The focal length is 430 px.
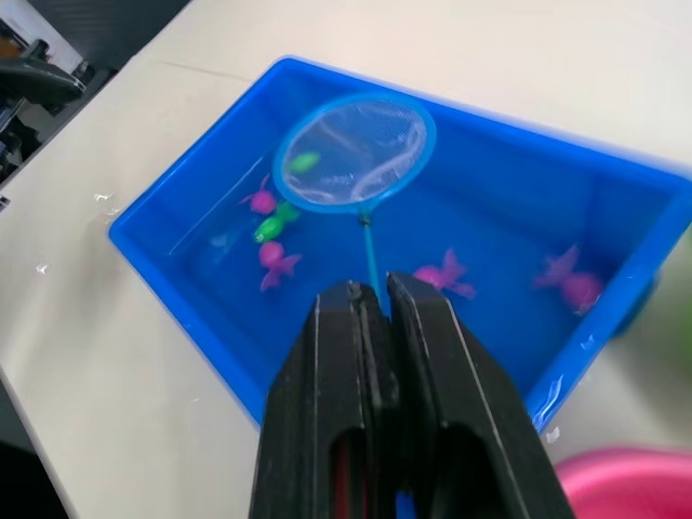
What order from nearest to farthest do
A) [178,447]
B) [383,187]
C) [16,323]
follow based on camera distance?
[383,187] → [178,447] → [16,323]

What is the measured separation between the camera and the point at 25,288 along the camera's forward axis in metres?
0.434

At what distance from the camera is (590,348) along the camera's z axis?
150 mm

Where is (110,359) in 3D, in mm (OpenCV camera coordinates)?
(-184, 81, 328)

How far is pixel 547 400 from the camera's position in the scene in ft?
0.471

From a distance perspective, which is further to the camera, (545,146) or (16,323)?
(16,323)

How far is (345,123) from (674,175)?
0.454 ft

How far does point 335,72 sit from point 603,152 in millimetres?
187

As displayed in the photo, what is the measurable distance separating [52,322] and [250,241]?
8.70 inches

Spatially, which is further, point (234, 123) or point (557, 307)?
point (234, 123)

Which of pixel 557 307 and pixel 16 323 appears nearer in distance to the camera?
pixel 557 307

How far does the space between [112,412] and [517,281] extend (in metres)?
0.286

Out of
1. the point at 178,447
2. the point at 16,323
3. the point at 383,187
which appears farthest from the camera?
the point at 16,323

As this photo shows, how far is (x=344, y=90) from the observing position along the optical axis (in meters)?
0.294

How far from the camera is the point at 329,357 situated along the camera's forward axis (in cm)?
6.4

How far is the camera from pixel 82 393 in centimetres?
32.3

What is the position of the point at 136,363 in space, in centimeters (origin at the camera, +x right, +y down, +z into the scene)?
(-15.6, 8.0, 31.3)

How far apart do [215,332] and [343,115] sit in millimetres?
127

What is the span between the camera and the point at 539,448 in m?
0.057

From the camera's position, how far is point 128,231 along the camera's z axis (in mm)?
302

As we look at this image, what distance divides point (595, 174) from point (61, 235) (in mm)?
506

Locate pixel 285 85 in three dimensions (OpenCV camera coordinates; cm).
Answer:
(-4.7, -13.2, 32.8)

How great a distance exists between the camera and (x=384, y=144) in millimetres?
189
